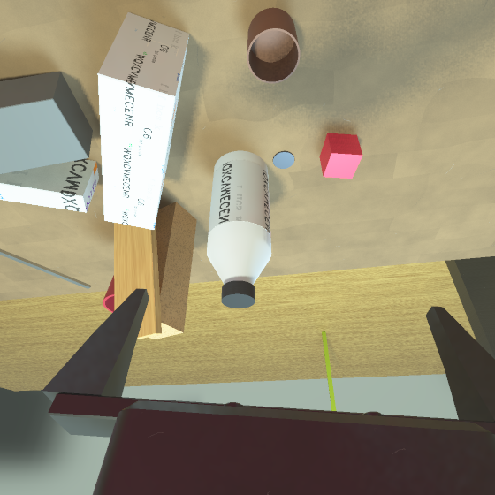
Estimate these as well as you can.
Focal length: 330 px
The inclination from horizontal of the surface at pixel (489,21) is 0 degrees.
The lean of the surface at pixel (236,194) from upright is 0 degrees.
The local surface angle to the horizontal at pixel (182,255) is 90 degrees.
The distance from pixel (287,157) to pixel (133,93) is 19 cm.
